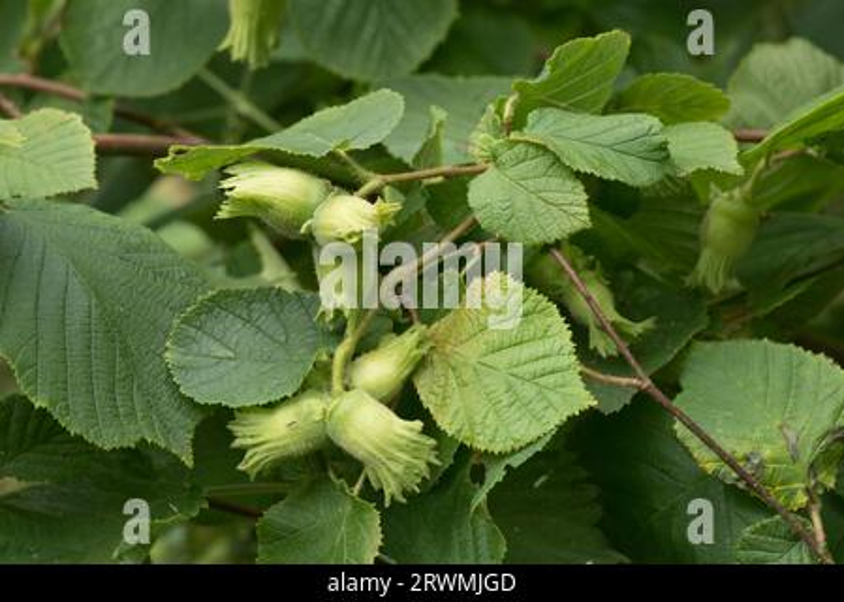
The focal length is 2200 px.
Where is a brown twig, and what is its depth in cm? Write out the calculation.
Location: (683, 414)
Edges: (551, 253), (826, 561)
Span in the image = sqrt((826 - 551)^2 + (561 - 253)^2) = 413 px
True span: about 10.3 cm
Depth = focal length * true span / span in the image = 2200 * 10.3 / 413 = 54.9 cm
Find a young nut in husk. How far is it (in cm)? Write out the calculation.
Location: (579, 305)
Edges: (538, 256), (632, 339)
Span in the image = sqrt((632 - 538)^2 + (339 - 256)^2) = 125 px
True span: about 3.2 cm
Depth = focal length * true span / span in the image = 2200 * 3.2 / 125 = 56.3 cm
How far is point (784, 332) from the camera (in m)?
0.617
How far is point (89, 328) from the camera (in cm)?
55.3
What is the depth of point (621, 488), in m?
0.591
